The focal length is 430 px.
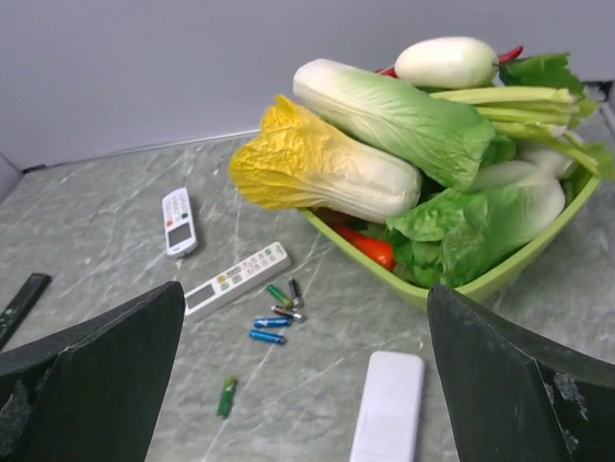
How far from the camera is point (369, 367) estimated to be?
426 millimetres

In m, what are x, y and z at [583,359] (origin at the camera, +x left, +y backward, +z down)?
(-0.053, -0.081, 0.025)

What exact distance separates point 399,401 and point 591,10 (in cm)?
58.5

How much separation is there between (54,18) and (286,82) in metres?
0.389

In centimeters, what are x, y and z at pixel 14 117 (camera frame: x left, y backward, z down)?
(59.7, -89.0, -23.1)

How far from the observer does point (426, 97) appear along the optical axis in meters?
0.446

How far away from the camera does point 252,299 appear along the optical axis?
1.799 feet

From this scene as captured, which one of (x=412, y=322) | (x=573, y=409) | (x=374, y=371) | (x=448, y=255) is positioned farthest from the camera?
(x=412, y=322)

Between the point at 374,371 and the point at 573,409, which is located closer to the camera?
the point at 573,409

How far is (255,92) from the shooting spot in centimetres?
77.1

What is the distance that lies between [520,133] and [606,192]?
0.177m

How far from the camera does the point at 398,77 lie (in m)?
0.543

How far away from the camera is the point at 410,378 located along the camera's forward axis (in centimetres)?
40.4

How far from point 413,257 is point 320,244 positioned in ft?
0.534

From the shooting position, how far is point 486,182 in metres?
0.421

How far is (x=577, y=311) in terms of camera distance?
1.376ft

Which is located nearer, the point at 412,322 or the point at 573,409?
the point at 573,409

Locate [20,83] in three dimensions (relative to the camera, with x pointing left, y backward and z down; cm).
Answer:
(54.2, -82.4, -27.8)

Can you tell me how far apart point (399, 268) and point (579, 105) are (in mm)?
242

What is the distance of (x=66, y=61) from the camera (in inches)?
30.47

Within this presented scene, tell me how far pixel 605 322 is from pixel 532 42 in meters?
0.433

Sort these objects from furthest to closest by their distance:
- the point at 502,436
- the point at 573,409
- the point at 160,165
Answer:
the point at 160,165 → the point at 502,436 → the point at 573,409

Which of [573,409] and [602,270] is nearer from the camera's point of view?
[573,409]
